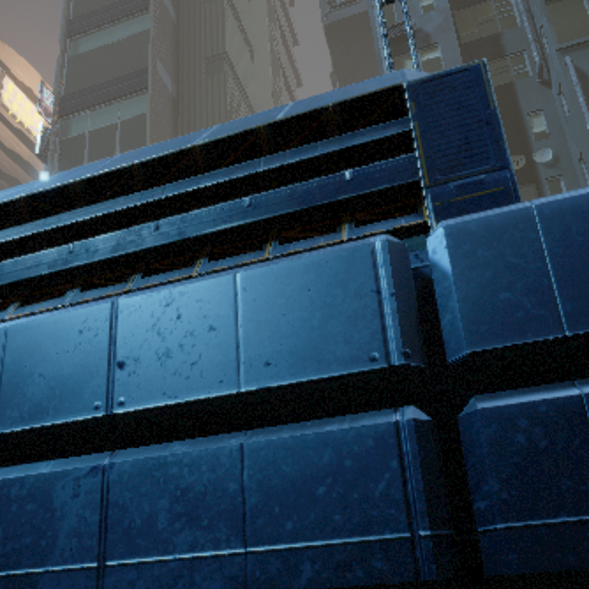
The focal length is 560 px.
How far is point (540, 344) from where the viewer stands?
245 centimetres

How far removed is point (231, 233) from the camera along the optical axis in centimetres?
390

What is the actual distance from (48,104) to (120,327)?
7132cm

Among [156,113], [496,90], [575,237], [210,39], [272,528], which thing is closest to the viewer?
[272,528]

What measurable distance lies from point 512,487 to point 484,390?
538 mm

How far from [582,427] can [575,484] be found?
0.23m

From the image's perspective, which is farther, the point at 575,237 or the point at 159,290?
the point at 159,290

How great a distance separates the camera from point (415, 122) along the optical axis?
3.76 meters

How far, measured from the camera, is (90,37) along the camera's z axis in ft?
116

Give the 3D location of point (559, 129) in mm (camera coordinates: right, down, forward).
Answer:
(9499, -5671, 21431)

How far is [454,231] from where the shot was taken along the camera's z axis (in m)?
2.82

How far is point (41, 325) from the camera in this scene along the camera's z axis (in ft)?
11.0

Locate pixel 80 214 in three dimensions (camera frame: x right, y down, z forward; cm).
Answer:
(-160, -56, 437)

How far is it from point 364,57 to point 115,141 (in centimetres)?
1747

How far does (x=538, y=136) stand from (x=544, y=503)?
2209 centimetres

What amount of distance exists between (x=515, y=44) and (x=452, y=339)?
80.6 feet

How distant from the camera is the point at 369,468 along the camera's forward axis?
2394mm

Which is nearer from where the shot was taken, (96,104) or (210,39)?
(96,104)

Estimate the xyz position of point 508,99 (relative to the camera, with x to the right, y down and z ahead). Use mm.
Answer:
(8059, -7073, 22711)

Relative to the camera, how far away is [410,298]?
2.80 metres

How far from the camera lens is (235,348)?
2880 millimetres

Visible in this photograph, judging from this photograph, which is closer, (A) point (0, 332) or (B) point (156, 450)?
(B) point (156, 450)

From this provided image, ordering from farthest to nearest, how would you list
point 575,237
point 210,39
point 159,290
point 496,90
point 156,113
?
point 210,39
point 156,113
point 496,90
point 159,290
point 575,237
